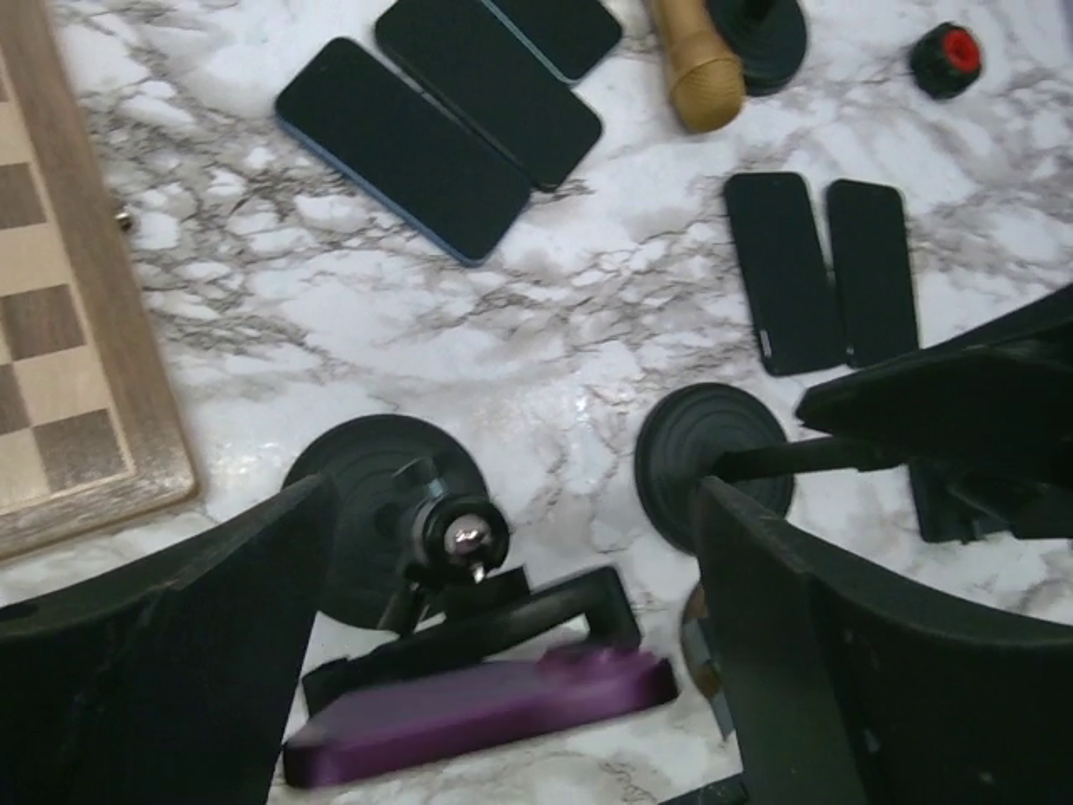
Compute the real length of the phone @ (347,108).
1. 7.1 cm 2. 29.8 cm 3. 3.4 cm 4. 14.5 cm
4. 14.5 cm
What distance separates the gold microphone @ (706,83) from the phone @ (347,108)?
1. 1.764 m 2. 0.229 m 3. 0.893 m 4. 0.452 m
2. 0.229 m
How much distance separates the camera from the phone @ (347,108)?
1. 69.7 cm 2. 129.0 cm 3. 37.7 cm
3. 37.7 cm
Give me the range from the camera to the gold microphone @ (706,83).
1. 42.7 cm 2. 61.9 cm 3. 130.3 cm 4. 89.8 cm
1. 42.7 cm
